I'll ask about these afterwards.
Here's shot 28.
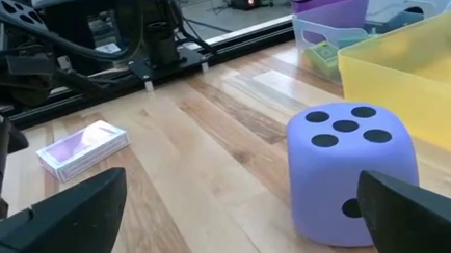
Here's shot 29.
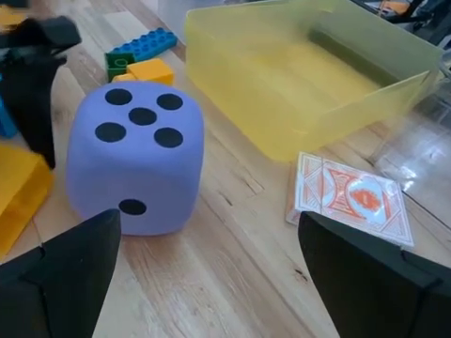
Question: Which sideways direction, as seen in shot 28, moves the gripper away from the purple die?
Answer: left

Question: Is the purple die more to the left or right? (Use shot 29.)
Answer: left

